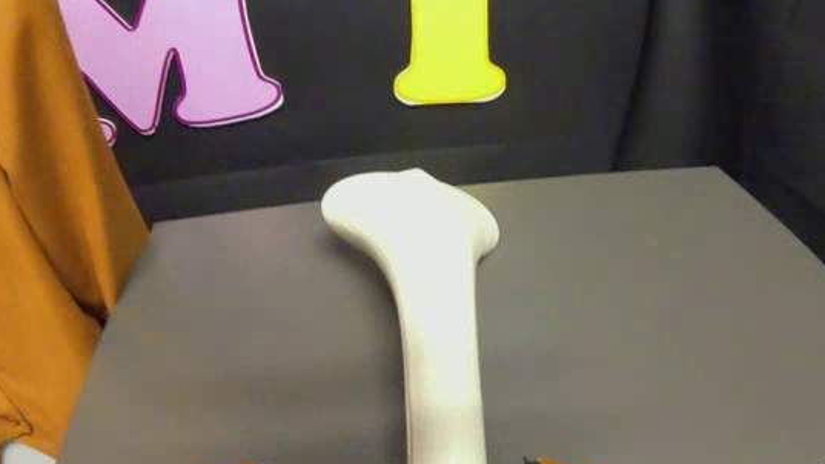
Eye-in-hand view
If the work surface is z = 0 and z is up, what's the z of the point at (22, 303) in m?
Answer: 0.04 m
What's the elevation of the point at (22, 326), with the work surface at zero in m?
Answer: 0.02 m
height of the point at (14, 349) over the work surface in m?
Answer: 0.00 m
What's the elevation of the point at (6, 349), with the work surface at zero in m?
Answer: 0.00 m
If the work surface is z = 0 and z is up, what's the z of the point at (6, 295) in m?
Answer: 0.05 m
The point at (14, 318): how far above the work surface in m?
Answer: 0.03 m
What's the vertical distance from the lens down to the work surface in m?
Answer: 0.23 m
